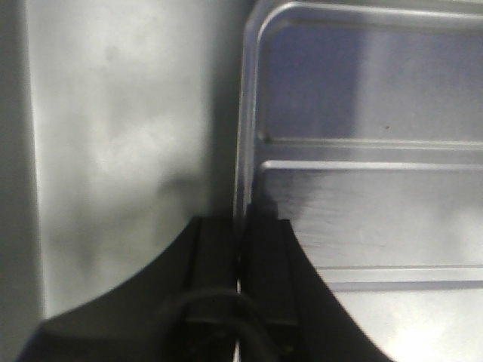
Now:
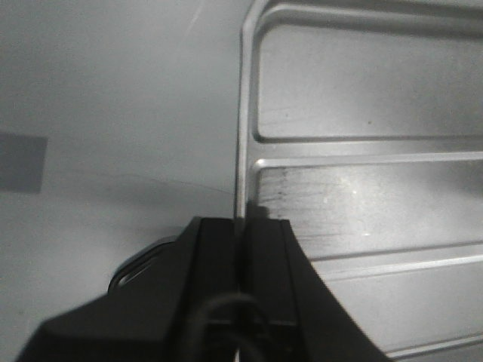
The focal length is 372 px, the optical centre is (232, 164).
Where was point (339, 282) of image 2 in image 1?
[373, 306]
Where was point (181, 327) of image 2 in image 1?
on the gripper
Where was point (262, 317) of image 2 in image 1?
on the gripper
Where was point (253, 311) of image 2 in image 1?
on the gripper
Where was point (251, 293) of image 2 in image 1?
on the gripper
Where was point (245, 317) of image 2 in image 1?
on the gripper
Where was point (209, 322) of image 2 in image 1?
on the gripper
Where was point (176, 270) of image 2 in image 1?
on the gripper
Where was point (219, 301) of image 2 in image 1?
on the gripper
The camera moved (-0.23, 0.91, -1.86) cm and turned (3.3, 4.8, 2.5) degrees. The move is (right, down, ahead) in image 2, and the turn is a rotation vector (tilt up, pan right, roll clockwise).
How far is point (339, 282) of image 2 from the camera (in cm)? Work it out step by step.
In image 1: (373, 306)
Lens distortion: small
Without the rotation = (373, 306) rotated by (-3.3, -4.8, -2.5) degrees = (348, 321)
Parallax in y = 321 − 282 = 39 px
Pixels from centre = 321 − 164 = 157 px
Depth = (focal length × move down − pixels from centre × move ahead) / parallax = (372 × 0.91 − 157 × (-1.86)) / 39 = (338.52 − (-292.02)) / 39 = 630.54 / 39 = 16.2 cm
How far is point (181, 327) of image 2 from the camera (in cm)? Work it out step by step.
In image 1: it moves with the camera, so can't triangulate
Depth ≈ 6.7 cm
